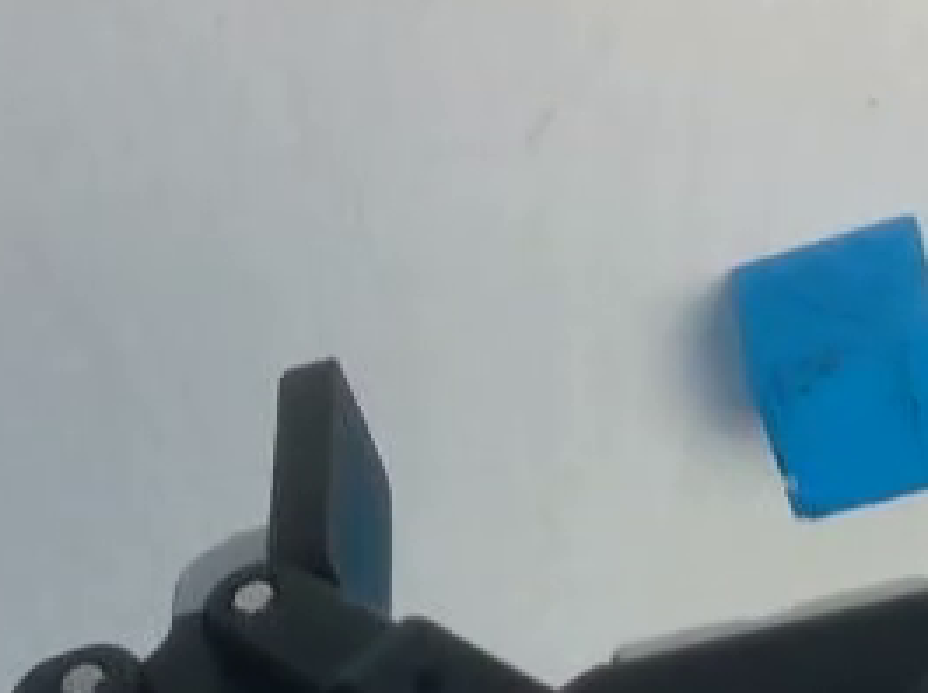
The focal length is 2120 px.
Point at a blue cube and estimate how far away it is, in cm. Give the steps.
Pixel: (852, 365)
Edges: (816, 243), (885, 500)
Size in pixels = √((885 − 816)² + (500 − 243)²) = 266 px
Real size ≈ 6.9 cm
Depth = focal length × real size ÷ size in pixels = 2120 × 6.9 ÷ 266 = 55.0 cm
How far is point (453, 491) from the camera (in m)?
0.613
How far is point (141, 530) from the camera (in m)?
0.623
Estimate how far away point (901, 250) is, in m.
0.543
